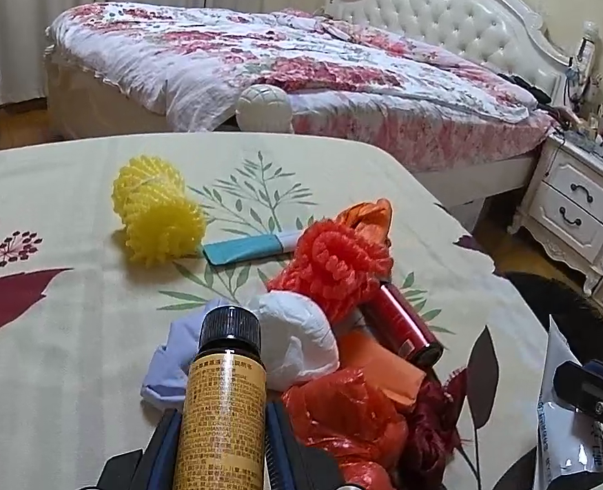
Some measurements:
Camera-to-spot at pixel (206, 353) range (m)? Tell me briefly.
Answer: It's 0.11 m away.
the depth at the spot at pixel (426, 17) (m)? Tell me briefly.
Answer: Around 2.27 m.
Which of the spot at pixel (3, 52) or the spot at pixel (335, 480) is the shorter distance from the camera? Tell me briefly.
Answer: The spot at pixel (335, 480) is nearer.
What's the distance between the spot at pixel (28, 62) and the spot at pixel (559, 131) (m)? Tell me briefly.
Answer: My estimate is 3.00 m.
